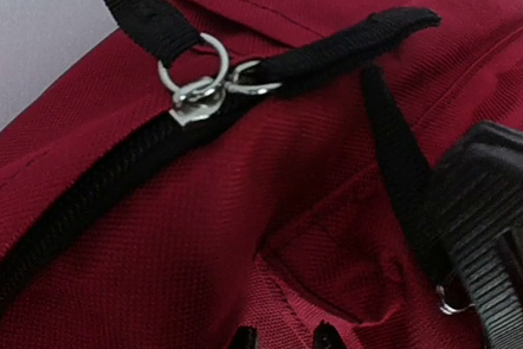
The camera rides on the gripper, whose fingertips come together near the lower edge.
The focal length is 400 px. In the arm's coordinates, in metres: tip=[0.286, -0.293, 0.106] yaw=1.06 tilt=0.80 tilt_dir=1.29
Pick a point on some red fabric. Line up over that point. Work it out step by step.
Red fabric: at (269, 230)
Where the gripper would land: (293, 338)
Gap right in the image: about -0.001 m
Gap up in the image: about 0.031 m
Image right, in the arm's axes = (cos(yaw), sin(yaw)) = (cos(1.06), sin(1.06)) = (0.489, 0.872)
Image up, in the arm's axes = (-sin(yaw), cos(yaw)) = (-0.872, 0.489)
Move = gap right * image right + gap up * image up = -0.001 * (0.489, 0.872) + 0.031 * (-0.872, 0.489) = (-0.028, 0.014) m
Goal = tip + move = (0.286, -0.293) + (-0.028, 0.014) = (0.258, -0.279) m
Length of the move = sqrt((-0.028)^2 + 0.014^2) = 0.031 m
Already lined up (within 0.02 m)? 0.031 >= 0.02, so no
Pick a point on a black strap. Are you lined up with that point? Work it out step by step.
Black strap: at (148, 18)
Where the gripper would land: (293, 338)
Gap right in the image: about -0.017 m
Gap up in the image: about 0.078 m
Image right, in the arm's axes = (cos(yaw), sin(yaw)) = (cos(1.06), sin(1.06)) = (0.489, 0.872)
Image up, in the arm's axes = (-sin(yaw), cos(yaw)) = (-0.872, 0.489)
Move = gap right * image right + gap up * image up = -0.017 * (0.489, 0.872) + 0.078 * (-0.872, 0.489) = (-0.076, 0.023) m
Goal = tip + move = (0.286, -0.293) + (-0.076, 0.023) = (0.210, -0.270) m
Length of the move = sqrt((-0.076)^2 + 0.023^2) = 0.079 m
Lined up (within 0.02 m)? 0.079 >= 0.02, so no
